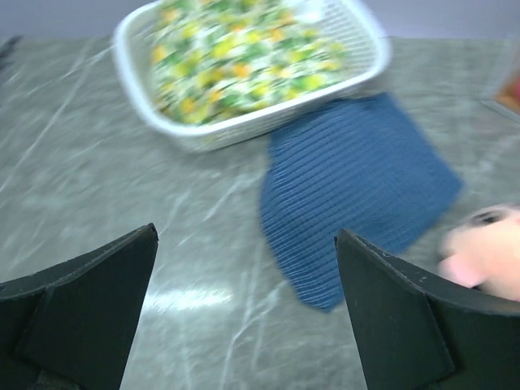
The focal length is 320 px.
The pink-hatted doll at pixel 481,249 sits 24.9 centimeters from the gripper's fingertips.
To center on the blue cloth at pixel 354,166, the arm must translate right.
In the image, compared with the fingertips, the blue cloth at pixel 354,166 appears higher.
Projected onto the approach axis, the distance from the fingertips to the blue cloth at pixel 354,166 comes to 21.1 centimeters.
